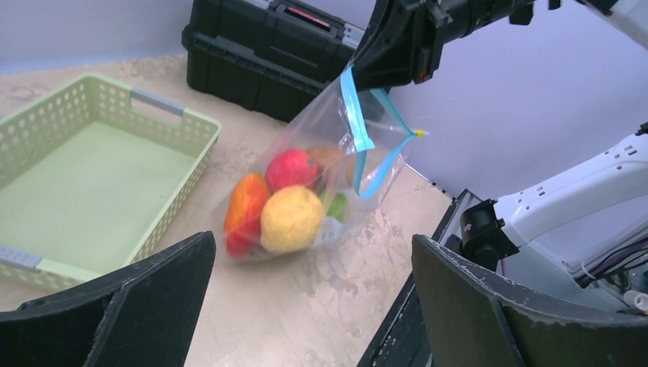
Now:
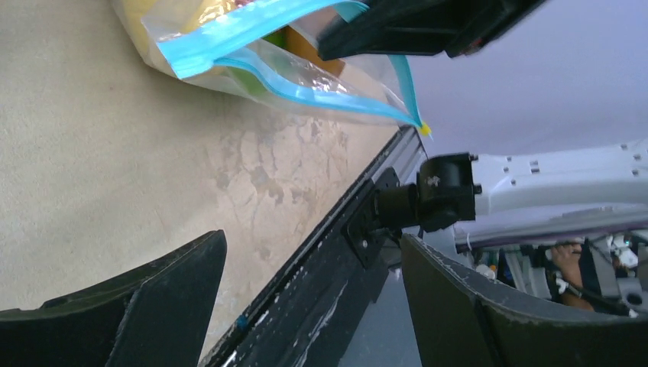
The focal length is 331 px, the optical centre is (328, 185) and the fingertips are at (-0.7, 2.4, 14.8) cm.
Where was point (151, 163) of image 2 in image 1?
[265, 294]
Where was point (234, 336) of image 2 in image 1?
out of view
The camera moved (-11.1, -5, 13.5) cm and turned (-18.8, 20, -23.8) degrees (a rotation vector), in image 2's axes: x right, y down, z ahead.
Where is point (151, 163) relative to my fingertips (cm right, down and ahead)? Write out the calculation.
Match in image 1: (265, 294)
Lens distortion: small
With the camera's turn undone = (265, 294) rotated by (18.8, -20, 23.8) degrees = (117, 127)
Parallax in y = 127 − 163 = -36 px
Pixels from centre = 127 − 185 = -58 px
Depth = (focal length × move down − pixels from centre × move ahead) / parallax = (331 × (-5) − (-58) × 13.5) / (-36) = (-1655 − (-783)) / (-36) = -872 / (-36) = 24.2 cm
Right of the camera = (x − centre x) × depth / focal length = (151 − 328) × 24.2 / 331 = -12.9 cm
Down from the camera = (y − centre y) × depth / focal length = (163 − 185) × 24.2 / 331 = -1.6 cm
Offset = (right, down, depth) − fingertips = (-12.9, -1.6, 24.2) − (-0.7, 2.4, 14.8) = (-12.2, -4.0, 9.4) cm
Is that point where the fingertips would close? no
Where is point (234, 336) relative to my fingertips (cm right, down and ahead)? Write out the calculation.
Match in image 1: out of view, so can't triangulate
Estimated depth ≈ 27.4 cm
Right of the camera ≈ -7.8 cm
Down from the camera ≈ 12.7 cm
Offset = (right, down, depth) − fingertips = (-7.8, 12.7, 27.4) − (-0.7, 2.4, 14.8) = (-7.1, 10.3, 12.6) cm
Is that point where the fingertips would close? no
